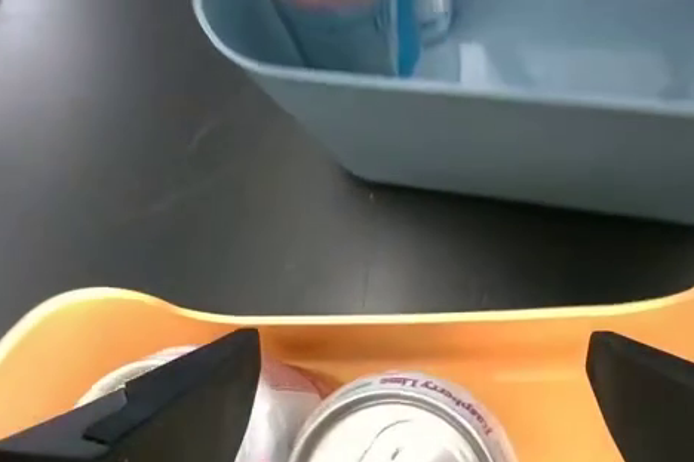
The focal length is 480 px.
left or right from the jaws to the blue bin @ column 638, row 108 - right
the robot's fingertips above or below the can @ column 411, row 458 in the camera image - above
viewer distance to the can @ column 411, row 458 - 12.6 centimeters
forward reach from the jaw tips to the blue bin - 4.2 centimeters
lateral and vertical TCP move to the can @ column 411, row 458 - left 0.2 centimeters, down 3.4 centimeters
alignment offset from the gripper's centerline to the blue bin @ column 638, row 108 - right 6.0 centimeters, up 5.3 centimeters
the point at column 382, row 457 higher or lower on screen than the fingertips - lower
